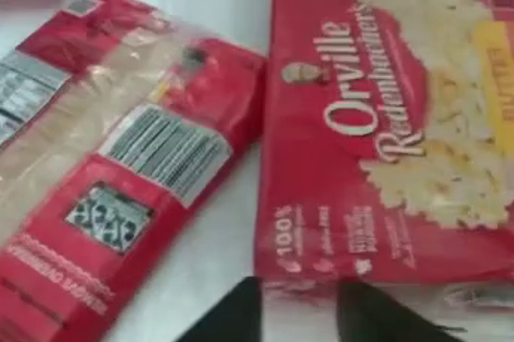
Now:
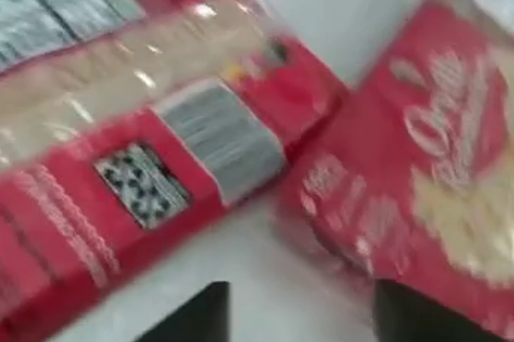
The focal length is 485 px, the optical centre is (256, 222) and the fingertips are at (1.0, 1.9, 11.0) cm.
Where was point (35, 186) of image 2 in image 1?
[23, 253]
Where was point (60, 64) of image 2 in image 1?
[15, 148]
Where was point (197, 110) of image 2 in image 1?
[137, 137]
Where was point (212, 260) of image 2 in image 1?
[194, 259]
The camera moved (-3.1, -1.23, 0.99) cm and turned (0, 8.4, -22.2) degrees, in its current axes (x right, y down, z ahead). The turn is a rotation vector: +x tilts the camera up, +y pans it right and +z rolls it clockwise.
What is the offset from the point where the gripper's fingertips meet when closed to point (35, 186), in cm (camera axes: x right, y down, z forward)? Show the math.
In image 1: (23, 253)
Lens distortion: small
Corrected for the turn = (23, 253) rotated by (0, -8.4, 22.2) degrees = (-64, 143)
Disparity in x = -64 - 35 = -99 px
Pixels from centre = -64 - 256 = -320 px
Depth = (focal length × move right - pixels from centre × move ahead) / disparity = (485 × (-3.1) - (-320) × 0.99) / (-99) = (-1503.5 - (-316.8)) / (-99) = -1186.7 / (-99) = 12.0 cm
Right of the camera = (x - centre x) × depth / focal length = (35 - 256) × 12.0 / 485 = -5.5 cm
Down from the camera = (y - centre y) × depth / focal length = (186 - 222) × 12.0 / 485 = -0.9 cm
From the fingertips = (right, down, depth) - fingertips = (-5.5, -0.9, 12.0) - (1.0, 1.9, 11.0) = (-6.5, -2.8, 1.0) cm
Would closing now pinch that exact spot? no
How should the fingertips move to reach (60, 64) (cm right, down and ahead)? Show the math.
In image 1: (15, 148)
Lens distortion: small
Corrected for the turn = (15, 148) rotated by (0, -8.4, 22.2) degrees = (-28, 35)
Disparity in x = -28 - 60 = -88 px
Pixels from centre = -28 - 256 = -284 px
Depth = (focal length × move right - pixels from centre × move ahead) / disparity = (485 × (-3.1) - (-284) × 0.99) / (-88) = (-1503.5 - (-281.16)) / (-88) = -1222.34 / (-88) = 13.9 cm
Right of the camera = (x - centre x) × depth / focal length = (60 - 256) × 13.9 / 485 = -5.6 cm
Down from the camera = (y - centre y) × depth / focal length = (64 - 222) × 13.9 / 485 = -4.5 cm
From the fingertips = (right, down, depth) - fingertips = (-5.6, -4.5, 13.9) - (1.0, 1.9, 11.0) = (-6.6, -6.4, 2.9) cm
Would closing now pinch that exact spot? no
